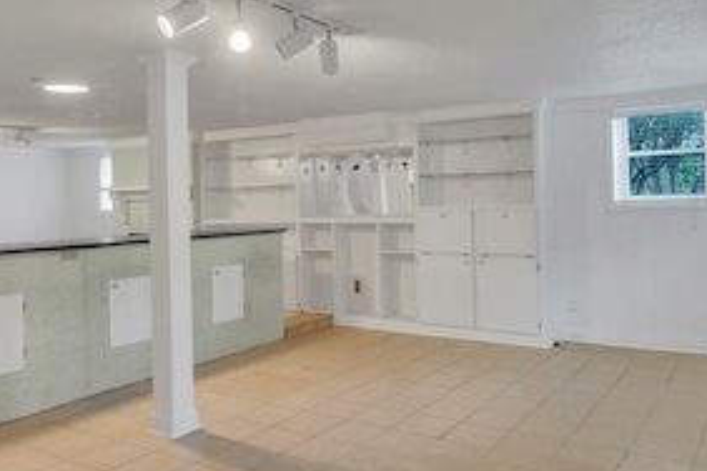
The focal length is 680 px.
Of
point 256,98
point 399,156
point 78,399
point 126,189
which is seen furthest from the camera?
point 126,189

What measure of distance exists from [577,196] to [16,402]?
190 inches

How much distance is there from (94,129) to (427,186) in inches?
155

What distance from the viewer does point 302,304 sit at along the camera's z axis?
25.7ft

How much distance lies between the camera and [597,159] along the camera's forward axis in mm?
6129

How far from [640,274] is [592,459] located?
285 centimetres

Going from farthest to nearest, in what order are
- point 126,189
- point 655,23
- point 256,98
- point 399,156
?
point 126,189
point 399,156
point 256,98
point 655,23

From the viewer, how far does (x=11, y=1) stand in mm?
2955

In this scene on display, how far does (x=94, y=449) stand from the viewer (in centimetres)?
386

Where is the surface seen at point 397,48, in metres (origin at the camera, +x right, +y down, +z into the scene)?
(0.26, -1.11, 3.97)

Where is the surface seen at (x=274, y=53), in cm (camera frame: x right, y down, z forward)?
(-47, -111, 407)

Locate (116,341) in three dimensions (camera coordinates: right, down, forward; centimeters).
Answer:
(-175, 78, 507)

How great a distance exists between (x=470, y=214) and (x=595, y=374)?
1.90 metres

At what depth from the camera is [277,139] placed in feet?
26.6

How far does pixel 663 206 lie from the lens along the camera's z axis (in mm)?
5842

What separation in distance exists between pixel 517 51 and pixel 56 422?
3.70 m

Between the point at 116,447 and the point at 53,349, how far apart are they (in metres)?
1.11

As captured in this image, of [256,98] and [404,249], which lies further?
[404,249]

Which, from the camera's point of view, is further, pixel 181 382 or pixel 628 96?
pixel 628 96

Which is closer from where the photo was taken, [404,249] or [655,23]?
[655,23]

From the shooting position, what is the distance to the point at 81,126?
7535 millimetres

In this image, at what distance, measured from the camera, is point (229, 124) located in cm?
764

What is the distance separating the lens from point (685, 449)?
12.2ft
